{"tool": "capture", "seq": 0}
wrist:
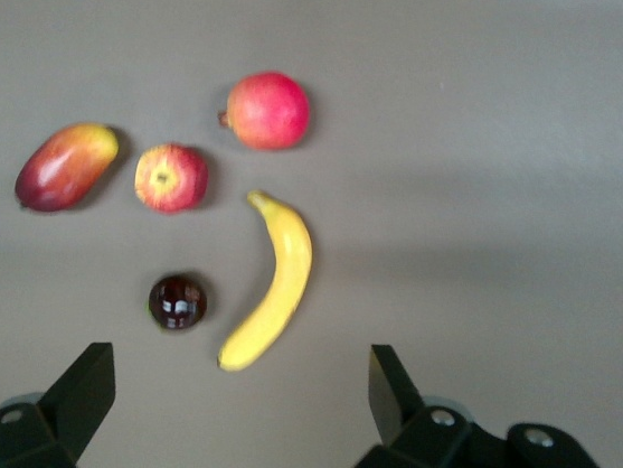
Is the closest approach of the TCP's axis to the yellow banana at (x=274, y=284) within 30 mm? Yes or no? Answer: No
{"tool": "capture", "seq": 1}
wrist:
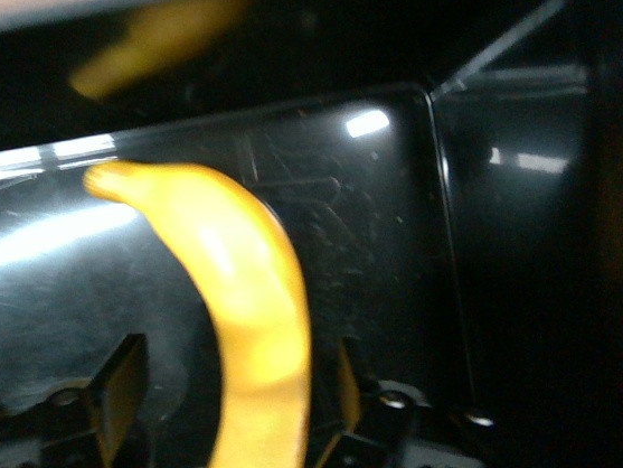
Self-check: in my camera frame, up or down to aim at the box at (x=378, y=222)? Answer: Up
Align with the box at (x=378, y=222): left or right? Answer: Right
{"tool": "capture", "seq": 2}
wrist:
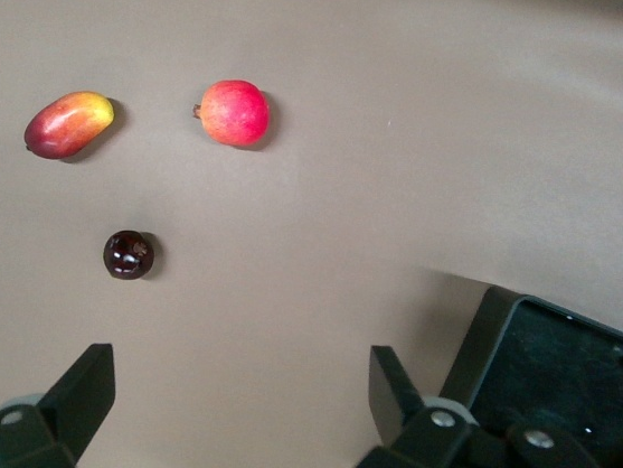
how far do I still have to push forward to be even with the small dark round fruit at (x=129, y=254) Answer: About 348 mm
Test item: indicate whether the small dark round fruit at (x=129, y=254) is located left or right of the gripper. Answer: Left
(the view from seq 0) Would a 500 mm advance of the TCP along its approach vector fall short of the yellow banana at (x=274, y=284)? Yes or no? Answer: No
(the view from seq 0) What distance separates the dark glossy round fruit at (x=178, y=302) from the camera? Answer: About 436 mm
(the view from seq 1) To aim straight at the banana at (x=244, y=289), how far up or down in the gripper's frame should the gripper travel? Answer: Up by 35 mm
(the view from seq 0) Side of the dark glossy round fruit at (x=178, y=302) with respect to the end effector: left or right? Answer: Left
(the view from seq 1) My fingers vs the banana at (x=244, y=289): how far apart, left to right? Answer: Right by 2 mm
